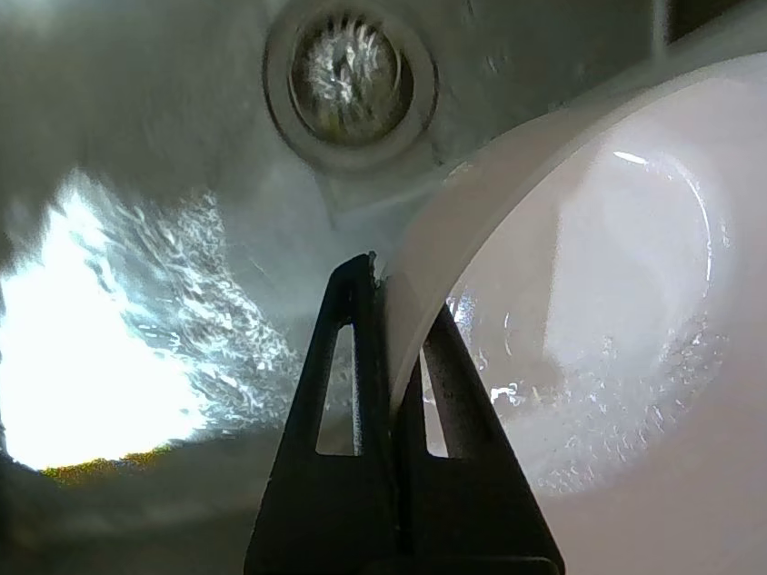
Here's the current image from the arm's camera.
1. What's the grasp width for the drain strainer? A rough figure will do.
112 millimetres.
